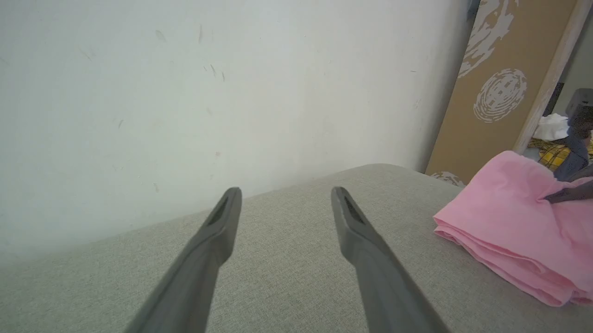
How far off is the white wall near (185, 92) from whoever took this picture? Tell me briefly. Roughly 38.1 centimetres.
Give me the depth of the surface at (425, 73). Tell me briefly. Approximately 78.3 centimetres.
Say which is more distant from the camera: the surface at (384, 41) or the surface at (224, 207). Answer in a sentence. That would be the surface at (384, 41).
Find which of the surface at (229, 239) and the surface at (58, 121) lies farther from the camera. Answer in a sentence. The surface at (58, 121) is deeper.
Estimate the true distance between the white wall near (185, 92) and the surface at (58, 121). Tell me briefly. Straight line: 17.3 centimetres.
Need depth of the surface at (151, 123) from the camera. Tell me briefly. 37.0 centimetres.
